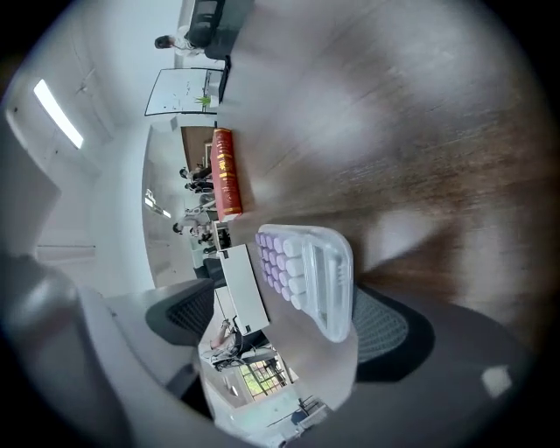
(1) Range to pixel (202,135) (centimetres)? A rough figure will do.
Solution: 322 cm.
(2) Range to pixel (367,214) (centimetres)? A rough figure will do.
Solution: 8 cm.
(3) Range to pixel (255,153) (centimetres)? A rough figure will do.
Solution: 22 cm.
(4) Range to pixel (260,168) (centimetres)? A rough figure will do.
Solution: 21 cm.
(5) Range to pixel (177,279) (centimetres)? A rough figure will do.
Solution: 467 cm.
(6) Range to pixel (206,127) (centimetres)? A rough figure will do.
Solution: 299 cm.
